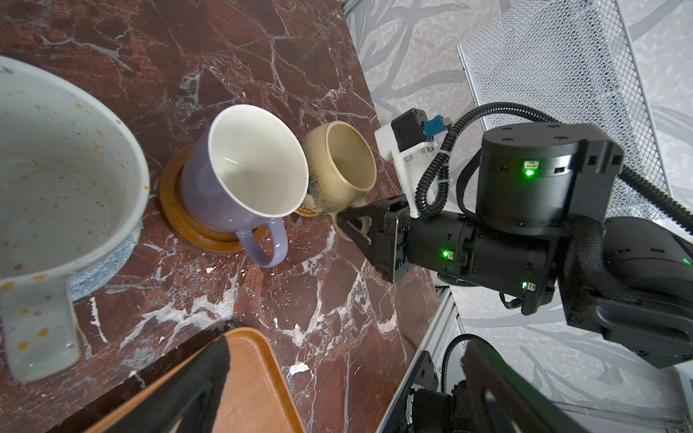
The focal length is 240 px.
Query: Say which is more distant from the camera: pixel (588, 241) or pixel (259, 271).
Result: pixel (259, 271)
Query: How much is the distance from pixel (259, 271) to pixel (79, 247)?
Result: 5.5 inches
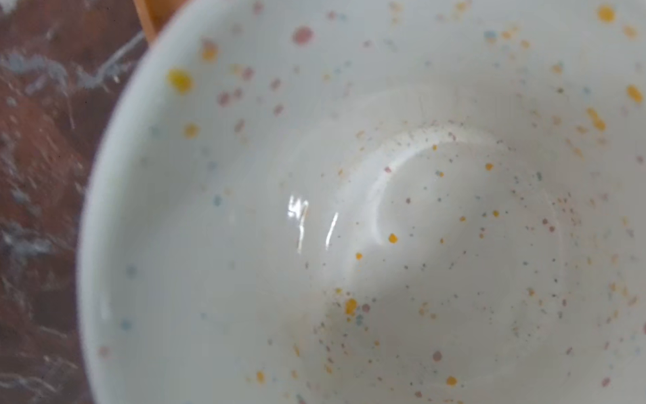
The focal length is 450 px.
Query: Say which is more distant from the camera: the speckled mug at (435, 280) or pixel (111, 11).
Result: pixel (111, 11)
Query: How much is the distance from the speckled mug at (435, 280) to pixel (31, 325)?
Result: 5.4 inches
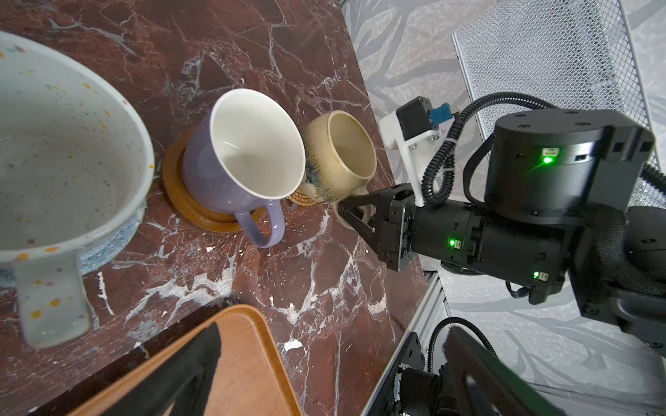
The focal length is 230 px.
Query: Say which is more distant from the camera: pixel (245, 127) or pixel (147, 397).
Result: pixel (245, 127)
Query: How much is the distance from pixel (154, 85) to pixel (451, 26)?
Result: 22.1 inches
